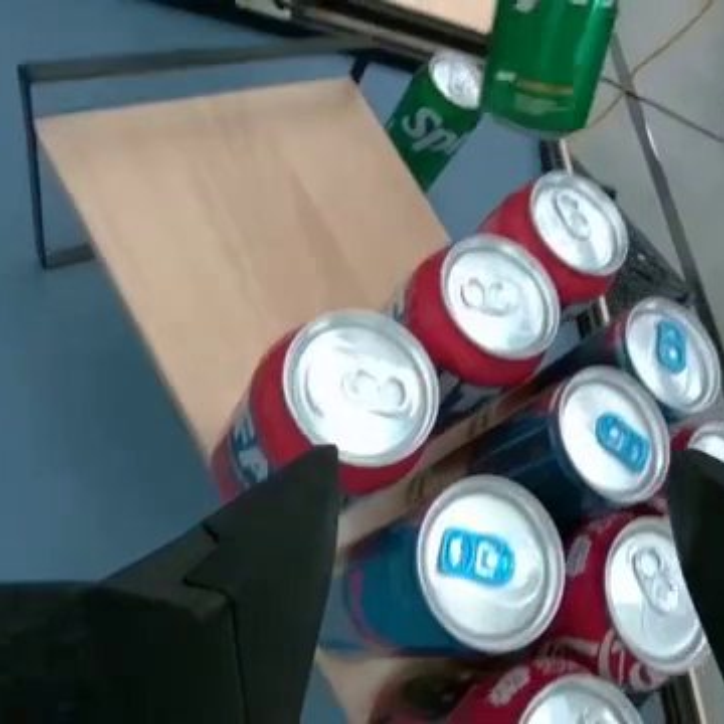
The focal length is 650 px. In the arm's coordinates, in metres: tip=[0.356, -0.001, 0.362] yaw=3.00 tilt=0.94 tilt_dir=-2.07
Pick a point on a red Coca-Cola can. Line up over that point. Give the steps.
Red Coca-Cola can: pixel (558, 218)
Going straight down, the gripper lands at: (215, 650)
Offset right in the image ≈ 0.085 m
Offset up in the image ≈ 0.162 m
Image right, in the arm's axes = (cos(yaw), sin(yaw)) = (cos(3.00), sin(3.00)) = (-0.990, 0.141)
Image up, in the arm's axes = (-sin(yaw), cos(yaw)) = (-0.141, -0.990)
Move = offset right × image right + offset up × image up = 0.085 × (-0.990, 0.141) + 0.162 × (-0.141, -0.990) = (-0.107, -0.148) m
Target = tip + move = (0.356, -0.001) + (-0.107, -0.148) = (0.249, -0.149) m
Distance to move = √((-0.107)² + (-0.148)²) = 0.183 m
Already lined up (within 0.02 m)? 0.183 ≥ 0.02, so no
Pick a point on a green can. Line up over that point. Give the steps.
Green can: pixel (550, 41)
Going straight down, the gripper lands at: (215, 650)
Offset right in the image ≈ 0.069 m
Offset up in the image ≈ 0.240 m
Image right, in the arm's axes = (cos(yaw), sin(yaw)) = (cos(3.00), sin(3.00)) = (-0.990, 0.141)
Image up, in the arm's axes = (-sin(yaw), cos(yaw)) = (-0.141, -0.990)
Move = offset right × image right + offset up × image up = 0.069 × (-0.990, 0.141) + 0.240 × (-0.141, -0.990) = (-0.102, -0.228) m
Target = tip + move = (0.356, -0.001) + (-0.102, -0.228) = (0.254, -0.229) m
Distance to move = √((-0.102)² + (-0.228)²) = 0.250 m
Already lined up (within 0.02 m)? 0.250 ≥ 0.02, so no
